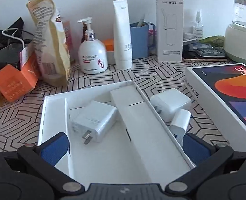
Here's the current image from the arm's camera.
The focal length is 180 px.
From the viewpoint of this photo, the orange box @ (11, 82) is 34 centimeters away.
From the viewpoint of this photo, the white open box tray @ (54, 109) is 29 centimeters away.
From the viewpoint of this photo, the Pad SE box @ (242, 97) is 27 centimeters away.
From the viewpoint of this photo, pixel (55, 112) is 28 centimeters away.
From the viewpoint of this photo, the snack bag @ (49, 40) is 34 centimeters away.
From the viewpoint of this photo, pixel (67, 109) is 31 centimeters away.
